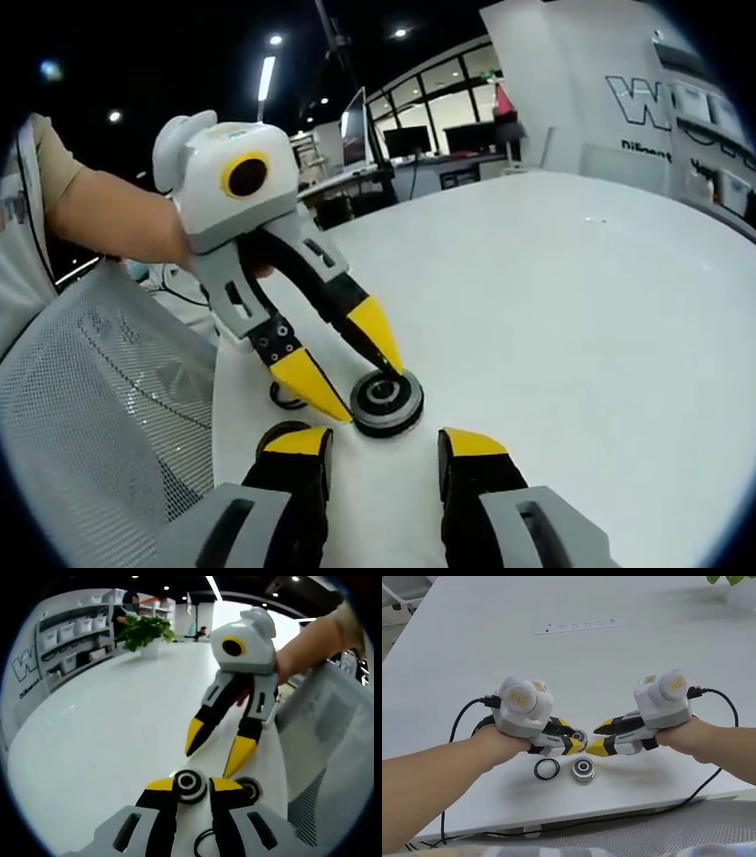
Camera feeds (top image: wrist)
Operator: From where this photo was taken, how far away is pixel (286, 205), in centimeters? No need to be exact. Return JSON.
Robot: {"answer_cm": 15}
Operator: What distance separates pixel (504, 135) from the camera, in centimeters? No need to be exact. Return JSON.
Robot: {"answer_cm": 178}
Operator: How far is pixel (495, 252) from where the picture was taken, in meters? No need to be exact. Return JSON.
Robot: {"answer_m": 0.29}
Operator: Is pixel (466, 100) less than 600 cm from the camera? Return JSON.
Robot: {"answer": true}
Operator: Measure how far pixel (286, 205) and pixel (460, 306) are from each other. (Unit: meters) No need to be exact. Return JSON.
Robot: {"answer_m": 0.16}
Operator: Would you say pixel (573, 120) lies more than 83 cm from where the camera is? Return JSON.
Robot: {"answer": true}
